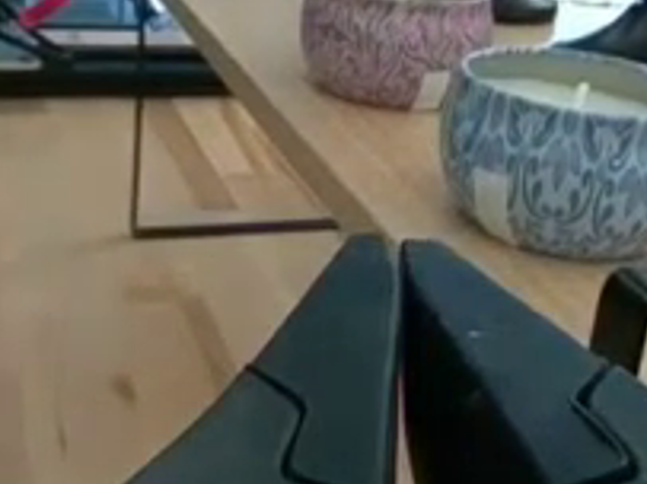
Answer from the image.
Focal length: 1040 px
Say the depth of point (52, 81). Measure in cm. Roughly 73.4 cm.
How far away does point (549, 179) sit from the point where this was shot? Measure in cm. Around 22.3 cm.
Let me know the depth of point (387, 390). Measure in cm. That's 7.5 cm.
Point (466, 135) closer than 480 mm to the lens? yes
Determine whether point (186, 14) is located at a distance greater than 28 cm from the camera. yes
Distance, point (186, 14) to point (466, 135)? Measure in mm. That's roughly 219 mm.
